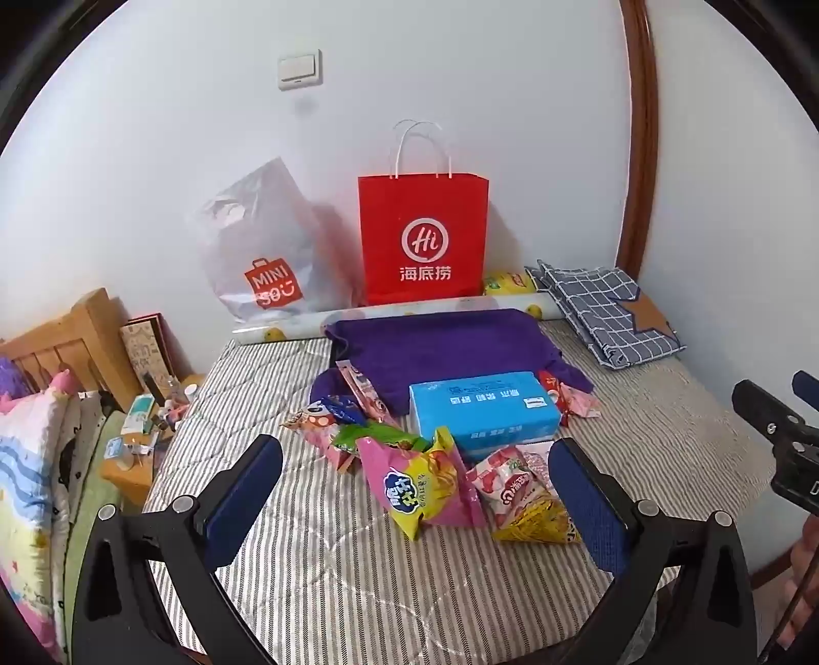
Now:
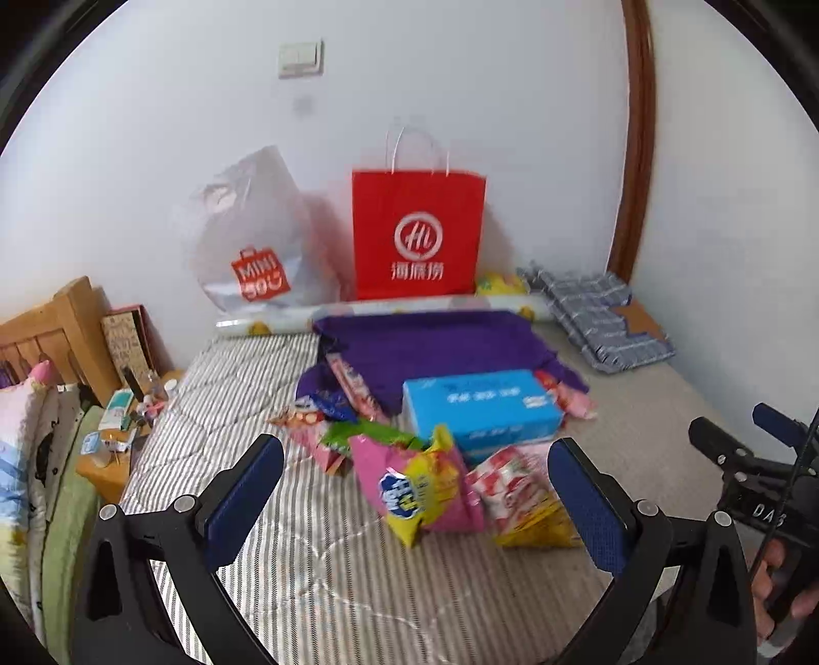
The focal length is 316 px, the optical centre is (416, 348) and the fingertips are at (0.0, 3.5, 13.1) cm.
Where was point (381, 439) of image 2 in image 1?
[386, 440]
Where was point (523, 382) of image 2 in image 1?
[524, 383]
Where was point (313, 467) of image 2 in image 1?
[326, 466]
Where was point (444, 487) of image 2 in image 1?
[443, 485]
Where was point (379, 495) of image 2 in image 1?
[383, 492]
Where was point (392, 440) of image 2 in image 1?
[397, 441]
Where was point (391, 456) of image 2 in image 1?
[393, 456]
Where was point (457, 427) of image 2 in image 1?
[458, 429]
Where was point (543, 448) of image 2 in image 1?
[542, 447]
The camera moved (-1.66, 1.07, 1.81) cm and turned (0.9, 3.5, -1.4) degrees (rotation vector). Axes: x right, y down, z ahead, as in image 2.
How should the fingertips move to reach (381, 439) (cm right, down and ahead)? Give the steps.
Same point in image 1: (386, 440)
Lens distortion: small
Without the rotation = (386, 440) rotated by (-0.9, -3.5, 1.4) degrees = (364, 445)
Shift in x = 364 - 381 = -17 px
Pixels from centre = 364 - 416 = -52 px
Depth = (focal length · move right - pixels from centre · move ahead) / shift = (316 · (-1.66) - (-52) · 1.81) / (-17) = (-524.56 - (-94.12)) / (-17) = -430.44 / (-17) = 25.3 cm
Right of the camera ≈ -3.0 cm
Down from the camera ≈ 7.6 cm
From the fingertips = (right, down, depth) - fingertips = (-3.0, 7.6, 25.3) - (0.0, 3.5, 13.1) = (-3.0, 4.1, 12.2) cm
If I closed now, would that point be between the fingertips? no
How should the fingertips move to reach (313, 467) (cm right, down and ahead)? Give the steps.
Same point in image 1: (326, 466)
Lens distortion: too large to triangulate
Depth ≈ 29.5 cm
Right of the camera ≈ -10.6 cm
Down from the camera ≈ 12.2 cm
From the fingertips = (right, down, depth) - fingertips = (-10.6, 12.2, 29.5) - (0.0, 3.5, 13.1) = (-10.6, 8.7, 16.4) cm
If I closed now, would that point be between the fingertips? no
